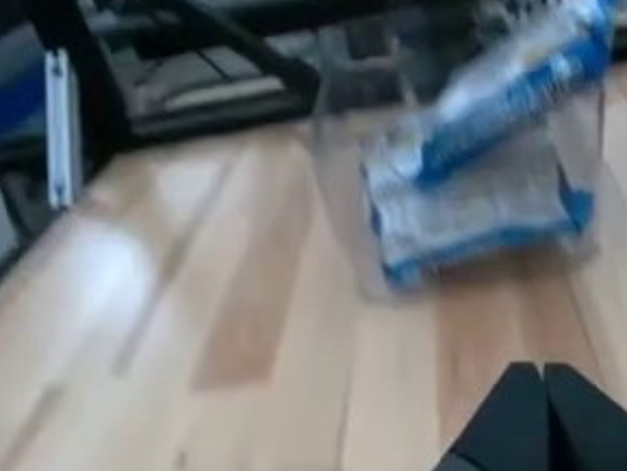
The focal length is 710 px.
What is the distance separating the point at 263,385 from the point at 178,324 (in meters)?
0.101

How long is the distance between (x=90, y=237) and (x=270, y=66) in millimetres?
238

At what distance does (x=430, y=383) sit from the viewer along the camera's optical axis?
333 millimetres

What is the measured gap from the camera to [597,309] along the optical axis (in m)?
0.347

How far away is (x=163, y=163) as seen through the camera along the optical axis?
73.1cm

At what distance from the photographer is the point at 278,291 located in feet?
1.496

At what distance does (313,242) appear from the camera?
0.503 meters

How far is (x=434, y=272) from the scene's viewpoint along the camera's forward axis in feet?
1.393

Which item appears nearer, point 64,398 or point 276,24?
point 64,398

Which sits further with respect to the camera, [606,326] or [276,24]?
[276,24]

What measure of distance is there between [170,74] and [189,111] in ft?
0.586

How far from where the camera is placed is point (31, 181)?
77.9cm

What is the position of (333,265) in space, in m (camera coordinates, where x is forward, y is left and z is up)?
(0.464, -0.014, -0.020)

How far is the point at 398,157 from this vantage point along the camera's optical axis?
39.0cm

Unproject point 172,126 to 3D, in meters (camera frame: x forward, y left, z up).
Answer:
(0.776, 0.138, 0.110)

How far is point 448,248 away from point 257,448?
155 mm

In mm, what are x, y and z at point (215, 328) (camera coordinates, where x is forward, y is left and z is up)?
(435, 55, -56)

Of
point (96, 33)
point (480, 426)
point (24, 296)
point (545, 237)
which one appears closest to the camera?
point (480, 426)

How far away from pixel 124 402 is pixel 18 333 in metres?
0.138

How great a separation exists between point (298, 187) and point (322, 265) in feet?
0.470

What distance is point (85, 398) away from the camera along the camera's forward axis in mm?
401

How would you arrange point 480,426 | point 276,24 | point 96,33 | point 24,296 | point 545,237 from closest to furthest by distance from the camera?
point 480,426
point 545,237
point 24,296
point 96,33
point 276,24

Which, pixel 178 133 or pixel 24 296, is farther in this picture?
pixel 178 133
